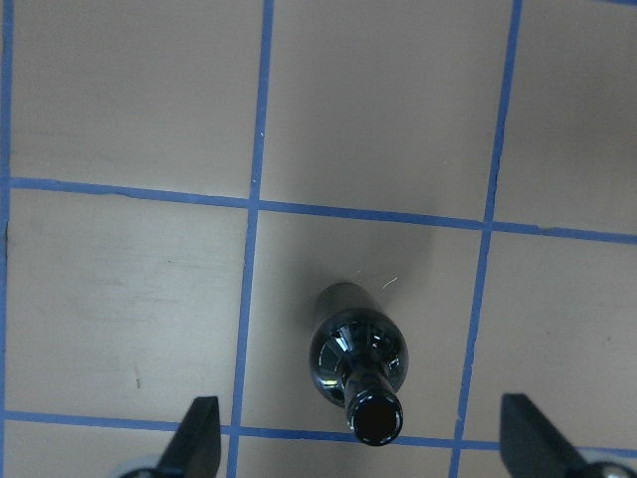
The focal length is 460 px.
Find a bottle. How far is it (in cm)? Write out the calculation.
Location: (359, 358)
Edges: (310, 359), (406, 368)
Size in pixels = √((406 − 310)² + (368 − 359)²) = 96 px
Actual size ≈ 6.9 cm
Depth = focal length × actual size / size in pixels = 460 × 6.9 / 96 = 33.1 cm
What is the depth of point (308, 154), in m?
0.458
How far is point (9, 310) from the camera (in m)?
0.457
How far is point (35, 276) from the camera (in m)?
0.455
